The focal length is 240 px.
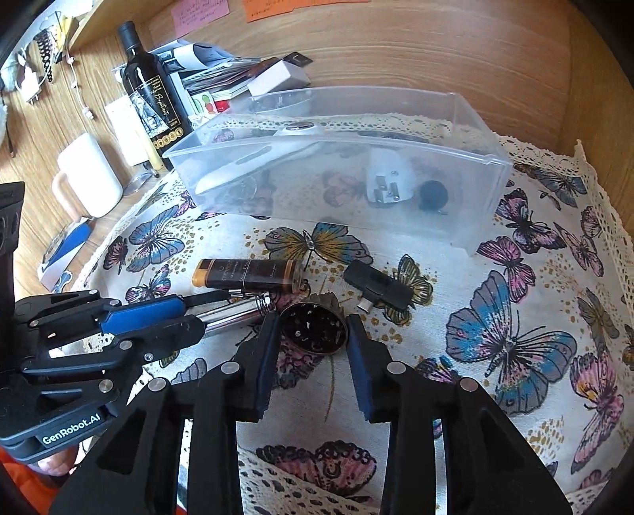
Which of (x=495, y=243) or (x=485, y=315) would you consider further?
(x=495, y=243)

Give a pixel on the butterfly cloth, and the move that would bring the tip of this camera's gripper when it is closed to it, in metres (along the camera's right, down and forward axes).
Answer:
[515, 336], offset (0.120, 0.008, -0.027)

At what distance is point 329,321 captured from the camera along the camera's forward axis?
0.112 meters

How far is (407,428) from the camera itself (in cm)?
5.1

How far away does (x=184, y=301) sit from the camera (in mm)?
159

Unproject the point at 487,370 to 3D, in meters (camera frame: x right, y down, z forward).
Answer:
(0.095, 0.058, 0.097)

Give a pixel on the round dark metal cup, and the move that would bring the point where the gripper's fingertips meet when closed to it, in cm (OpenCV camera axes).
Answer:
(313, 327), offset (0.0, -0.6, -1.5)

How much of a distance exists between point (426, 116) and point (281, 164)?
0.202 meters

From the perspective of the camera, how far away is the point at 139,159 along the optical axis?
0.379 meters

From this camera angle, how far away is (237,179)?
0.571 ft

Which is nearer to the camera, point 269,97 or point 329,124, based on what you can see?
point 269,97

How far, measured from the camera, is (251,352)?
87 millimetres

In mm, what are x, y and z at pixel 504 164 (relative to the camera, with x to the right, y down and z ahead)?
(101, -51, 91)

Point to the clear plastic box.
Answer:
(455, 214)

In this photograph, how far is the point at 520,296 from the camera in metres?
0.118

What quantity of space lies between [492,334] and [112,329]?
0.729 ft

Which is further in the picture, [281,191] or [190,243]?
[190,243]

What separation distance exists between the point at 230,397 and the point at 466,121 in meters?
0.246

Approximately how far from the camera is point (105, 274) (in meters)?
0.192

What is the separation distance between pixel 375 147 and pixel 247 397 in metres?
0.128
